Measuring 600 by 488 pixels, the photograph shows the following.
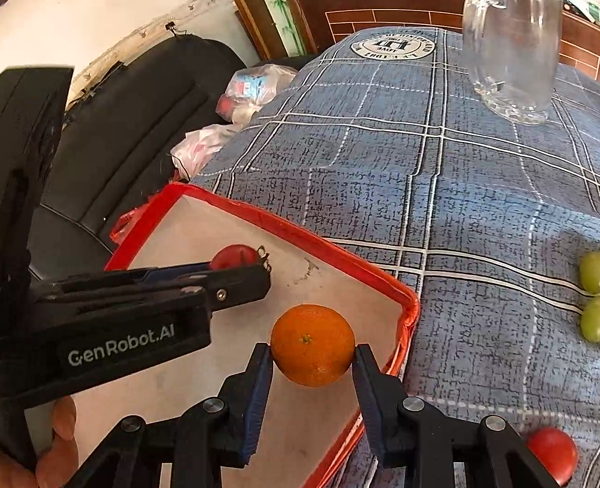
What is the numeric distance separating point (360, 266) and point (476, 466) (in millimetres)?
103

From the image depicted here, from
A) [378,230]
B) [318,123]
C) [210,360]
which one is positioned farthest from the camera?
[318,123]

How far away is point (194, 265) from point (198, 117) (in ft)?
2.92

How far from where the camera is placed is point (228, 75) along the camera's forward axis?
929 millimetres

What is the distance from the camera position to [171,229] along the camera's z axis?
0.686ft

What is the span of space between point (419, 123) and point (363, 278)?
171mm

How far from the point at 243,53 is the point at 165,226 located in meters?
1.40

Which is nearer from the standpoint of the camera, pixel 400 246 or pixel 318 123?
pixel 400 246

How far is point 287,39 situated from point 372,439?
4.916 ft

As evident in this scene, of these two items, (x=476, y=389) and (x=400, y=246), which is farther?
(x=400, y=246)

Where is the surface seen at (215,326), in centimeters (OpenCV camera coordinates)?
(-5.3, 5.0, 16.6)

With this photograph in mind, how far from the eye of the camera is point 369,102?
263mm

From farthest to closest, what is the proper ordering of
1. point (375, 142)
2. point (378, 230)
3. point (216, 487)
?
point (375, 142)
point (378, 230)
point (216, 487)

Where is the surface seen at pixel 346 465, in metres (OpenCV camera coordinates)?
(0.023, 0.111, 0.109)

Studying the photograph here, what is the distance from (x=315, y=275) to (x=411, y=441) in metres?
0.12

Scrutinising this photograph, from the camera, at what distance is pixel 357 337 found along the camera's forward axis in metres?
0.14

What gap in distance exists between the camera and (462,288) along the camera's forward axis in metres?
0.14

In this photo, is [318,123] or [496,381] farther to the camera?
[318,123]

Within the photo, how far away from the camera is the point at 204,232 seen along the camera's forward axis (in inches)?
7.89

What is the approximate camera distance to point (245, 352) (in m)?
0.15

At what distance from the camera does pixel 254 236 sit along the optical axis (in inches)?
7.32

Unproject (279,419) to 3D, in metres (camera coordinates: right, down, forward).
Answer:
(-0.011, 0.092, 0.128)

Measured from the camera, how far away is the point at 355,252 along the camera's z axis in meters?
0.17
